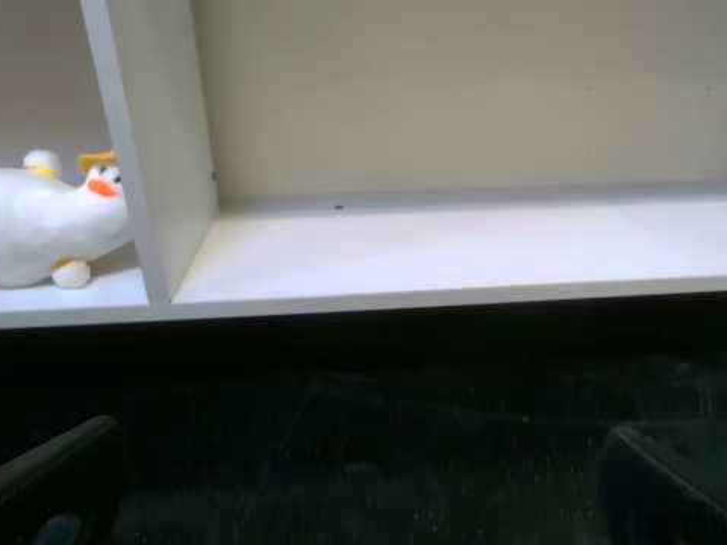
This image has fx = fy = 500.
How far away is the white duck near column 32, row 224 from the hand's fingertips? Reply in plain English. The distance separating the white duck near column 32, row 224 from the fingertips is 292 millimeters.
